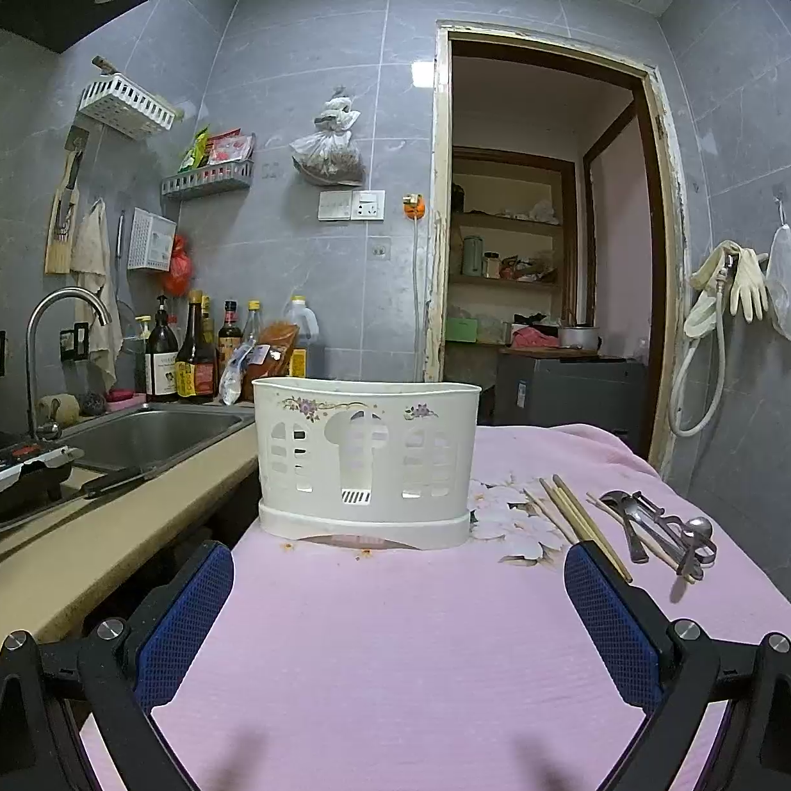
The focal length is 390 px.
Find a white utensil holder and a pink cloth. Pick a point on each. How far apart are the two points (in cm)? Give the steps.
White utensil holder: pixel (369, 460), depth ≈ 29.5 cm
Pink cloth: pixel (383, 689), depth ≈ 16.9 cm
Offset in the image plane ≈ 11.0 cm
Depth offset = 29.5 - 16.9 = 12.6 cm
Total distance = √(offset in the image plane² + depth offset²) = √(11.0² + 12.6²) = 16.7 cm
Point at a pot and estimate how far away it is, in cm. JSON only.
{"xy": [572, 336], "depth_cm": 157.0}
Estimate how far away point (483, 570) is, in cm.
28.0
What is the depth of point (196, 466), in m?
0.450
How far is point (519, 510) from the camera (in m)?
0.384
